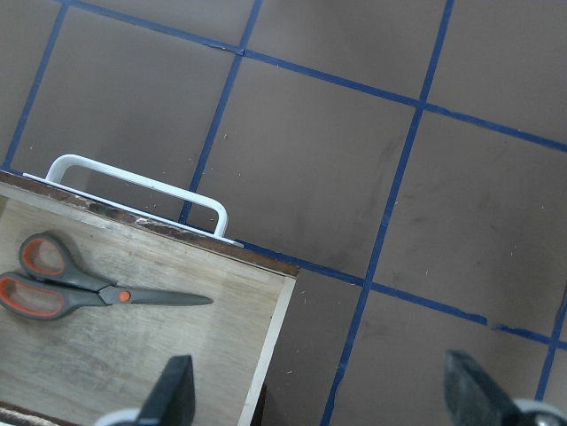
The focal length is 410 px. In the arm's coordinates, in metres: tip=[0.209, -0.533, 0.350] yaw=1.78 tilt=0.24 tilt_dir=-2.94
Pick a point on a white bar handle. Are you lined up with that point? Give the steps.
White bar handle: at (67, 160)
Where the gripper would land: (298, 299)
Error right in the image ≈ -0.206 m
Error up in the image ≈ 0.139 m
Image right, in the arm's axes = (cos(yaw), sin(yaw)) = (cos(1.78), sin(1.78)) = (-0.208, 0.978)
Image up, in the arm's axes = (-sin(yaw), cos(yaw)) = (-0.978, -0.208)
Move = error right × image right + error up × image up = -0.206 × (-0.208, 0.978) + 0.139 × (-0.978, -0.208) = (-0.093, -0.230) m
Goal = tip + move = (0.209, -0.533) + (-0.093, -0.230) = (0.116, -0.763) m
Length of the move = √((-0.093)² + (-0.230)²) = 0.248 m
Lined up (within 0.02 m)? 0.248 ≥ 0.02, so no
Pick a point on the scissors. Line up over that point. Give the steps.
Scissors: at (59, 287)
Where the gripper would land: (298, 299)
Error right in the image ≈ -0.222 m
Error up in the image ≈ 0.026 m
Image right, in the arm's axes = (cos(yaw), sin(yaw)) = (cos(1.78), sin(1.78)) = (-0.208, 0.978)
Image up, in the arm's axes = (-sin(yaw), cos(yaw)) = (-0.978, -0.208)
Move = error right × image right + error up × image up = -0.222 × (-0.208, 0.978) + 0.026 × (-0.978, -0.208) = (0.021, -0.223) m
Goal = tip + move = (0.209, -0.533) + (0.021, -0.223) = (0.230, -0.756) m
Length of the move = √(0.021² + (-0.223)²) = 0.224 m
Lined up to begin with (within 0.02 m)? 0.224 ≥ 0.02, so no
